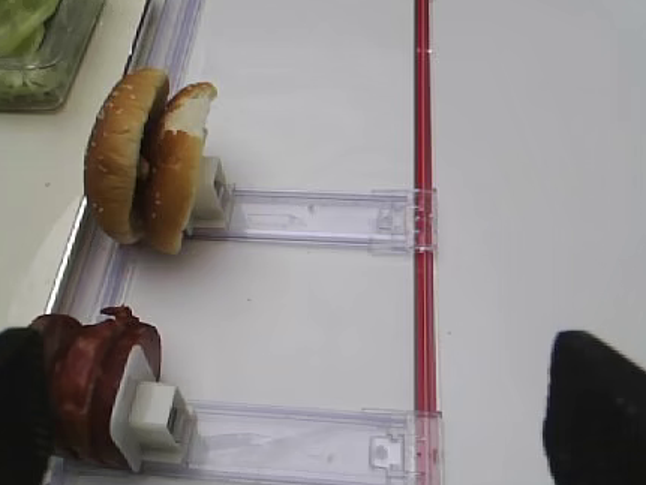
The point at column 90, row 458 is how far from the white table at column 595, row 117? That's roughly 332 mm.
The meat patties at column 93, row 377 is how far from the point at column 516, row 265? That's roughly 217 mm.
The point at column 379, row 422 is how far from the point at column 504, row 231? That's roughly 126 mm.
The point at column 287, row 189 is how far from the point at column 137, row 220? That's roughly 95 mm.
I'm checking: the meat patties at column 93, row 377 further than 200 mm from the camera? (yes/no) yes
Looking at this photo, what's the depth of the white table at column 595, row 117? The depth is 438 mm.
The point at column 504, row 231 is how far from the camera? Its depth is about 399 mm.
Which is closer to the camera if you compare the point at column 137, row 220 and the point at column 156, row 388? The point at column 156, row 388 is closer to the camera.
